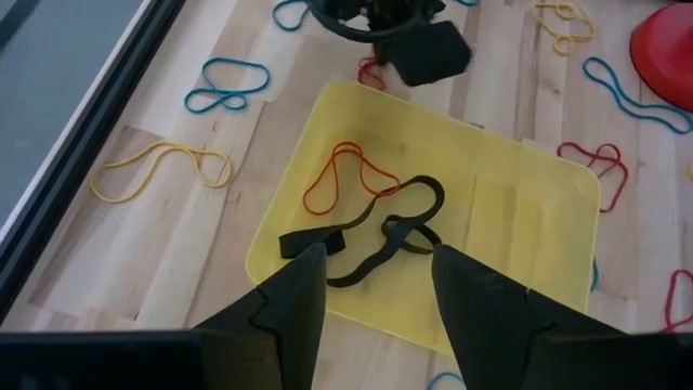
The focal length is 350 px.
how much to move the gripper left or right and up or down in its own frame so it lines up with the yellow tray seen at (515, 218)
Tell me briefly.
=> Shift 15.5 cm to the right and 8.2 cm down.
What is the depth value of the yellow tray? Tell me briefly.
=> Maybe 34.8 cm.
